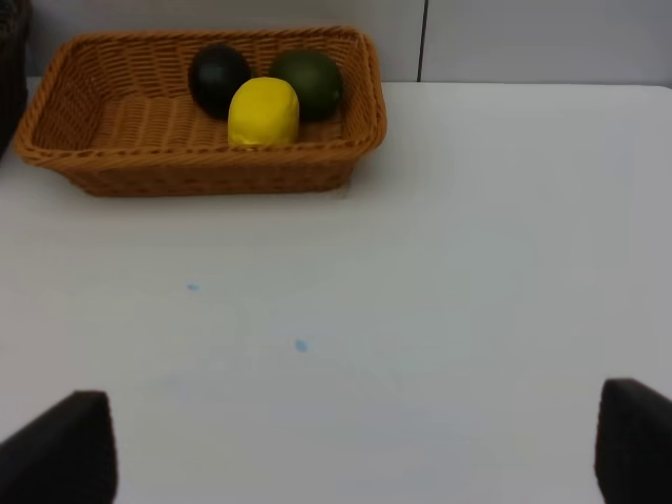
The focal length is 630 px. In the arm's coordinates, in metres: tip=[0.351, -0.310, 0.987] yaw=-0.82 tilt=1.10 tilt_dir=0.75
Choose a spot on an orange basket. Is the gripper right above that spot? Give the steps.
Orange basket: at (201, 173)
Spot straight below the gripper: below the image
Error right in the image ≈ -0.108 m
Error up in the image ≈ 0.325 m
Image right, in the arm's axes = (cos(yaw), sin(yaw)) = (cos(-0.82), sin(-0.82)) = (0.682, -0.731)
Image up, in the arm's axes = (-sin(yaw), cos(yaw)) = (0.731, 0.682)
Move = error right × image right + error up × image up = -0.108 × (0.682, -0.731) + 0.325 × (0.731, 0.682) = (0.164, 0.301) m
Goal = tip + move = (0.351, -0.310) + (0.164, 0.301) = (0.515, -0.009) m
Length of the move = √(0.164² + 0.301²) = 0.343 m
Lined up (within 0.02 m)? 0.343 ≥ 0.02, so no
